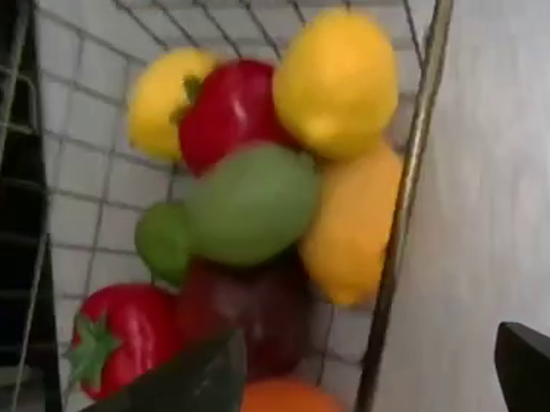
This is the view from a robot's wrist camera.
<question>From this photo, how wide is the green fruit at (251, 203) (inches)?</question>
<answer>2.1 in</answer>
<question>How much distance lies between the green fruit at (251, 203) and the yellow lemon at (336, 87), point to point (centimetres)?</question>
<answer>5.5 cm</answer>
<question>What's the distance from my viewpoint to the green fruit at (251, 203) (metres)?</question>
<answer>0.182 m</answer>
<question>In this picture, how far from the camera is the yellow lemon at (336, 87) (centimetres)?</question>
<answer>18.2 cm</answer>
